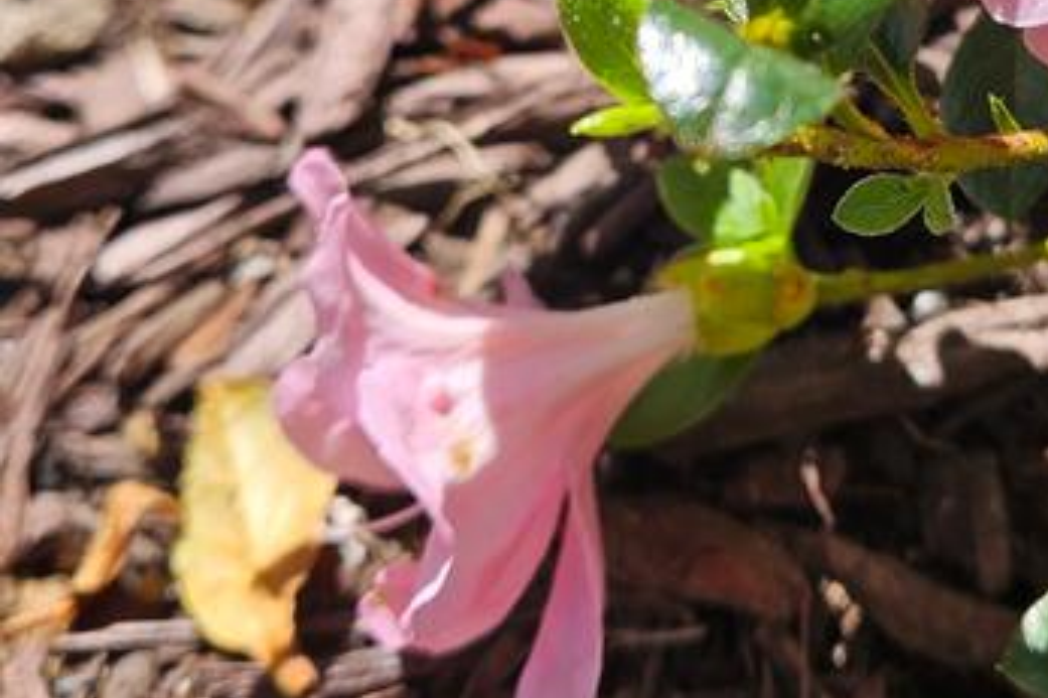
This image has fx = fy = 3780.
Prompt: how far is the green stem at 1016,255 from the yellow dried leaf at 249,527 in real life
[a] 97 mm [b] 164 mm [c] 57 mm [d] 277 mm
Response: [a]

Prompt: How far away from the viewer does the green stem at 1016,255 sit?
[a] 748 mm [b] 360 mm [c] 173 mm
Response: [b]

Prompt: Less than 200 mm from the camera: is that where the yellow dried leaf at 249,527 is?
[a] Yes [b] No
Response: [b]

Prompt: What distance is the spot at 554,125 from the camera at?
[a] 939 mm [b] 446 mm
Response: [b]

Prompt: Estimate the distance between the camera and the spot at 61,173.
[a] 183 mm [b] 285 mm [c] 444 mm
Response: [c]

